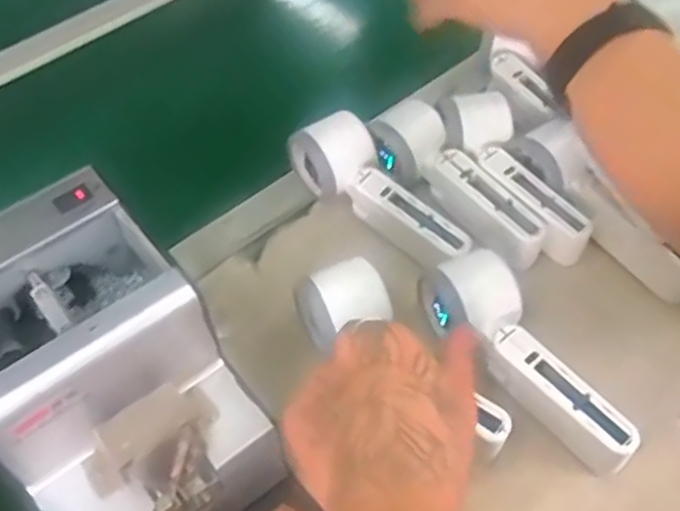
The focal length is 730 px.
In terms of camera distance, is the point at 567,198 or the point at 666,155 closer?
the point at 666,155

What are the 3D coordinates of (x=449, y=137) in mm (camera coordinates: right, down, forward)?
(85, -92, 567)

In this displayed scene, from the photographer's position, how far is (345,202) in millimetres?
576

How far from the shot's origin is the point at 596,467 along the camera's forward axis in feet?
1.44

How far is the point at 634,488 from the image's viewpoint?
0.43m

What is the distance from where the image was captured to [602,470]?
439mm

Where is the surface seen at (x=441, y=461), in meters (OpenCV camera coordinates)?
(0.047, 0.095, 0.334)

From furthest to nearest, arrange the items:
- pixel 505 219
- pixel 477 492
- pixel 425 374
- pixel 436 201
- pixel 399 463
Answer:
pixel 436 201
pixel 505 219
pixel 477 492
pixel 425 374
pixel 399 463

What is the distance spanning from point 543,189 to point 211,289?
255 millimetres

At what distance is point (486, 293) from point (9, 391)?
0.30m

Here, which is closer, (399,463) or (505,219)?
(399,463)

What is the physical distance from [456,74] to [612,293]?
0.24 m

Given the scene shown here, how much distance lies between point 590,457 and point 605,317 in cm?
11.7

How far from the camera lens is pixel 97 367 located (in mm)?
357

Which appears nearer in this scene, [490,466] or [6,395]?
[6,395]

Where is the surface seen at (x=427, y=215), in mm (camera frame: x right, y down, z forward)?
(63, -29, 523)

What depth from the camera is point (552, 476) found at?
1.441 ft

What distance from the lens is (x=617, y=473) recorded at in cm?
43.6

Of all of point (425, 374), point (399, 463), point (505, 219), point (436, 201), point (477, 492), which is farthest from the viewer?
point (436, 201)

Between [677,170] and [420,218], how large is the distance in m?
0.21

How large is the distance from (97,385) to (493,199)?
1.018 feet

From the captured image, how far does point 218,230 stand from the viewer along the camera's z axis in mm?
578

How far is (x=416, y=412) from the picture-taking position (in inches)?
13.56
